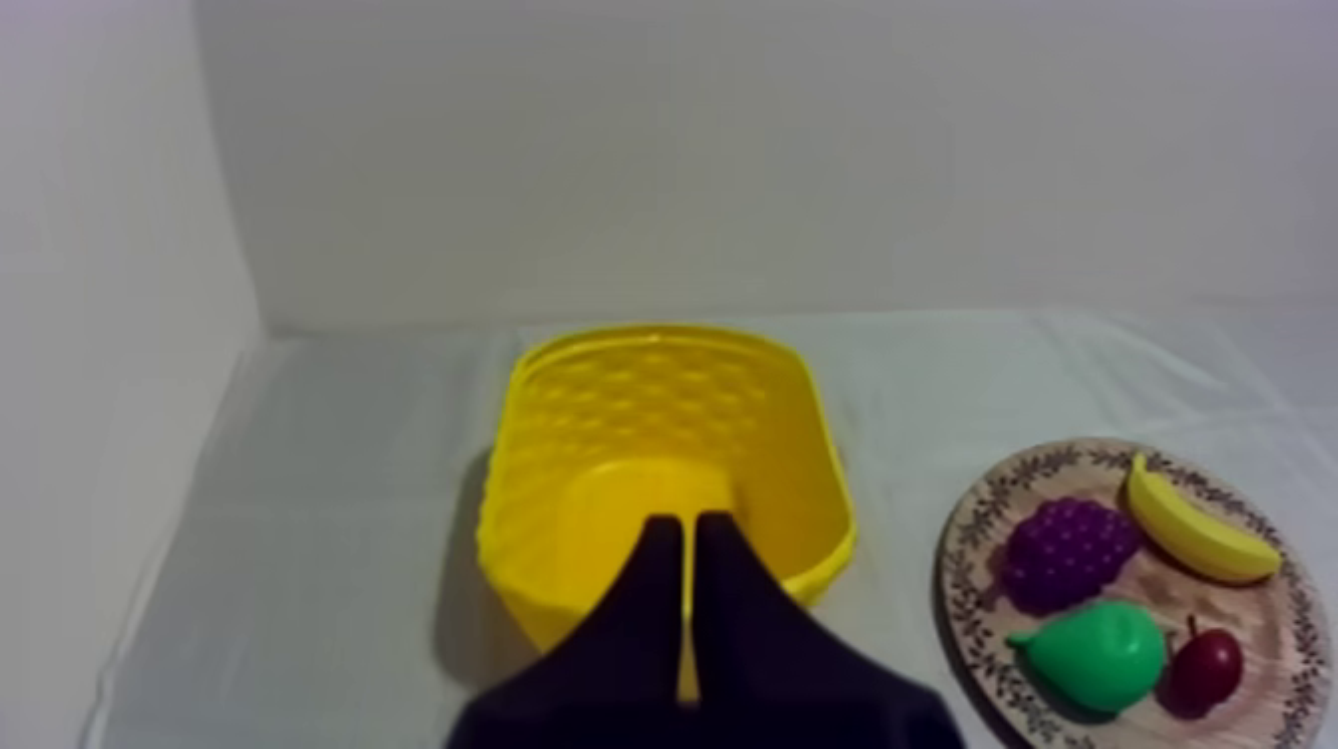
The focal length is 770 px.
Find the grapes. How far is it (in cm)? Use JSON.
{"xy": [1068, 546], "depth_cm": 43.8}
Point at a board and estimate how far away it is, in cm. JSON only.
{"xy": [968, 578], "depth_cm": 47.4}
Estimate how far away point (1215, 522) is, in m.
0.461
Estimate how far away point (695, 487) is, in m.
0.558
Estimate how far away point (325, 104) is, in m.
0.588
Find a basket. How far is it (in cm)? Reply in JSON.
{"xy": [658, 343], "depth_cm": 52.6}
